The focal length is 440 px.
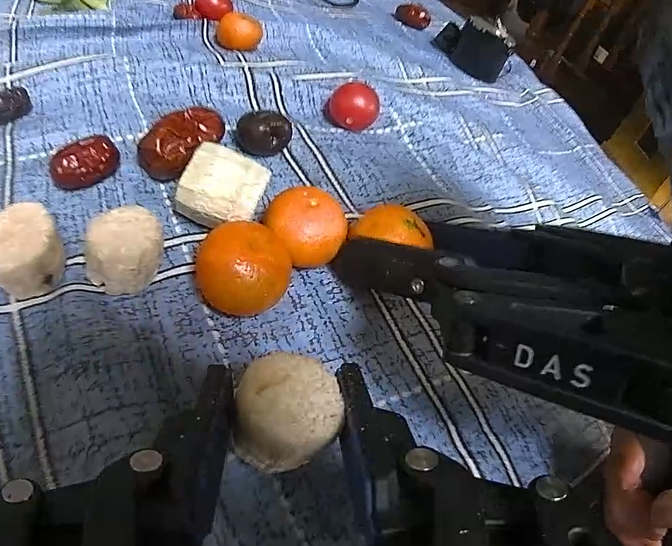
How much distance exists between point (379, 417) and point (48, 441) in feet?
0.319

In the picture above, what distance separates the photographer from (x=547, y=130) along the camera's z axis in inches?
14.68

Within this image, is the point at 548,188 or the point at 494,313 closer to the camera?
the point at 494,313

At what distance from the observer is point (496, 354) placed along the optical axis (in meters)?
0.096

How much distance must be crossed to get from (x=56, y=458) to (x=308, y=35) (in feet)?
1.121

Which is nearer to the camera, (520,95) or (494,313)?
(494,313)

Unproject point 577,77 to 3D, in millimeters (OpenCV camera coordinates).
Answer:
(1784, -1370, 2550)

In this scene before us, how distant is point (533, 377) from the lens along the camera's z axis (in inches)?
3.61

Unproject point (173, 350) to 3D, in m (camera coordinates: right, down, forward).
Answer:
(-0.054, 0.026, 0.136)

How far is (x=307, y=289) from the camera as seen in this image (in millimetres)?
172

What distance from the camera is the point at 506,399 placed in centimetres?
17.0

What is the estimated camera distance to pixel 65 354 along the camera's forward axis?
12.0cm

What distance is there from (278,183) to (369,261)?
0.233 feet

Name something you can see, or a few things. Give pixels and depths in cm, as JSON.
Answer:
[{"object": "beige corn-cob chunk", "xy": [288, 410], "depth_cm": 9.9}, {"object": "worktop", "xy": [462, 156], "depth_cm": 27.3}]

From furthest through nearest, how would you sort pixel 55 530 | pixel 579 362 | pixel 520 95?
1. pixel 520 95
2. pixel 579 362
3. pixel 55 530

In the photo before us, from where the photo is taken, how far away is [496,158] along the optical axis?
292 millimetres

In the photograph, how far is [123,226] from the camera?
5.26 inches
